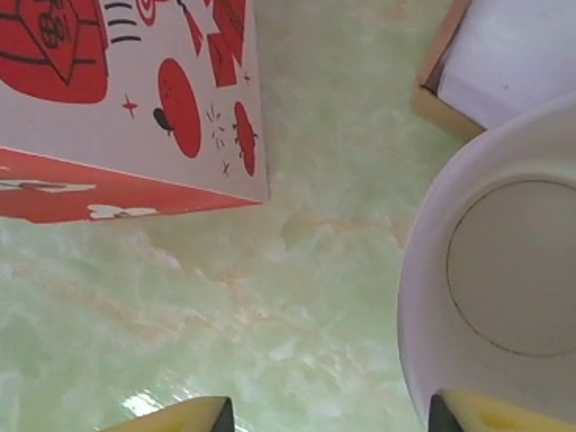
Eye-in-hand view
From this vantage point, how far off is pixel (x=301, y=66)? -> 338 mm.
what is distance of pixel (x=514, y=115) to the camera -> 285 mm.
Pixel (x=207, y=370) vs pixel (x=496, y=8): is the first one nearer the camera? Return a boolean. -> False
Find the real distance, not the image one, between pixel (x=207, y=370) and pixel (x=190, y=10). -> 196 mm.
how about pixel (x=41, y=263), is it farther than 200 mm from the camera
Return a boolean. -> True
